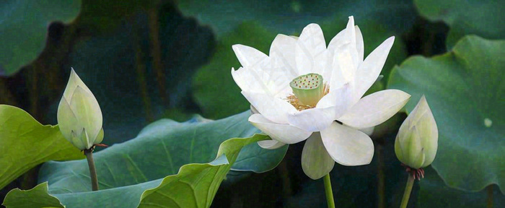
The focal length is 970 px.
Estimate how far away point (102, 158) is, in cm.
147.1
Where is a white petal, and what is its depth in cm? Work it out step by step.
Location: (375, 108)
Edge pixels: (342, 122), (410, 94)
Apparent span = √((410 - 342)² + (122 - 94)²) = 74 px
True span ≈ 8.8 cm
Distance from the camera = focal length · true span / apparent span = 970 · 8.8 / 74 = 115.4 cm
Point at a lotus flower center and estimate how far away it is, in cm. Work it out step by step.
Location: (307, 91)
Edge pixels: (291, 104), (322, 79)
Apparent span = √((322 - 291)² + (104 - 79)²) = 40 px
True span ≈ 4.9 cm
Distance from the camera = focal length · true span / apparent span = 970 · 4.9 / 40 = 118.8 cm
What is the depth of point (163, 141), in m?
1.469
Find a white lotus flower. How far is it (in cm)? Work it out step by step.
Location: (319, 100)
Edge pixels: (233, 48), (381, 122)
Apparent span = √((381 - 233)² + (122 - 48)²) = 165 px
True span ≈ 20.1 cm
Distance from the camera = focal length · true span / apparent span = 970 · 20.1 / 165 = 118.2 cm
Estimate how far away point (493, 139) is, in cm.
169.8
